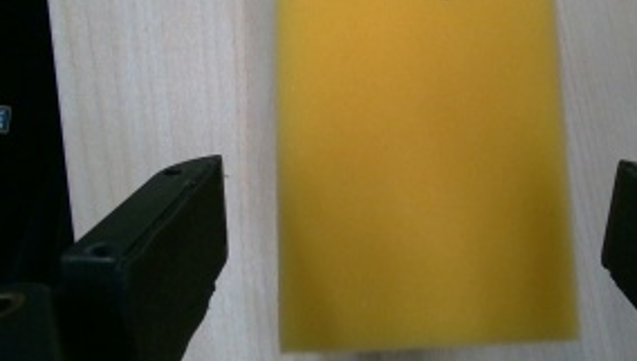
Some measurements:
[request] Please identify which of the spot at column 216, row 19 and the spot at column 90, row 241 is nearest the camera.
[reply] the spot at column 90, row 241
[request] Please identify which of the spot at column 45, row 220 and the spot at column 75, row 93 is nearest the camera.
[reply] the spot at column 75, row 93
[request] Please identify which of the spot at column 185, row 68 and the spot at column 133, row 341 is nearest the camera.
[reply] the spot at column 133, row 341
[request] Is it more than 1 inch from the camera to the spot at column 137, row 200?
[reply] yep
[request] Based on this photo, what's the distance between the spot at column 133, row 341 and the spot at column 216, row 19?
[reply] 4.4 inches
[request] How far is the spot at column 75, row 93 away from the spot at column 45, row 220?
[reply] 4.8 inches
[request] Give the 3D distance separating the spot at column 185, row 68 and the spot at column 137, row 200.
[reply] 3.3 inches
